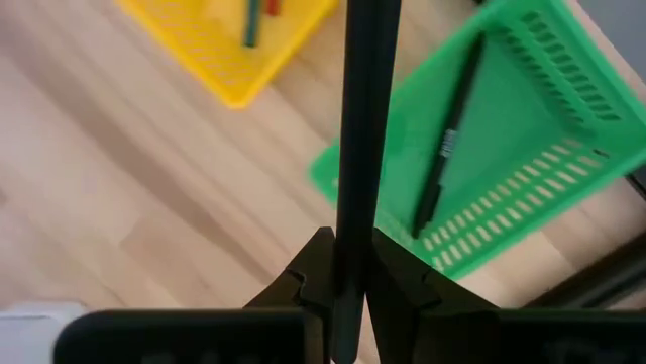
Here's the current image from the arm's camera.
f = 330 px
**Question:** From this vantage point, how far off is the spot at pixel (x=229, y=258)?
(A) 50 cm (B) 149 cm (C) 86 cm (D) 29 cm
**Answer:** (D) 29 cm

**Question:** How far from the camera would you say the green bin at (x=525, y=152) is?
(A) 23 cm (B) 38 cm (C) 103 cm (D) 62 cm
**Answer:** (A) 23 cm

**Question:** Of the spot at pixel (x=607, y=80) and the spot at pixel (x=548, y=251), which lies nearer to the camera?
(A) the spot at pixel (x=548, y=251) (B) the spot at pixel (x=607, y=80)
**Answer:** (B) the spot at pixel (x=607, y=80)

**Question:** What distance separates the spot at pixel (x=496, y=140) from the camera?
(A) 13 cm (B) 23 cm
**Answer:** (B) 23 cm

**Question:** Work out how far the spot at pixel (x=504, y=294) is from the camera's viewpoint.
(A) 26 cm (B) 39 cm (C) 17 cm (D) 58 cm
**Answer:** (A) 26 cm

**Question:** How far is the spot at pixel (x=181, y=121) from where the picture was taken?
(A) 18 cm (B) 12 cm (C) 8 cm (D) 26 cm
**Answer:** (D) 26 cm

